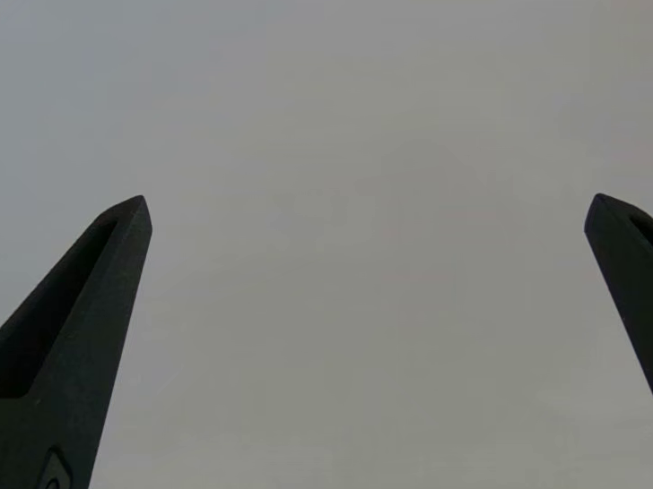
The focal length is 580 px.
> Does the surface at (x=300, y=384) lie beyond 30 cm of the camera?
nope
> Distance from the surface at (x=599, y=110) to the surface at (x=230, y=190)?
19.6 cm
> Estimate the true distance between the surface at (x=24, y=209) and the surface at (x=366, y=454).
20.4 cm
> what is the distance from camera to the surface at (x=35, y=117) minus the distance to the surface at (x=366, y=454)
16.3 cm
> Compared with the surface at (x=622, y=422), is the surface at (x=599, y=110) closer to the camera?
nope
> The surface at (x=622, y=422) to the surface at (x=35, y=117), how far?
33.6 cm
> From where this photo was taken, how far away is the surface at (x=230, y=190)?
27.7 cm
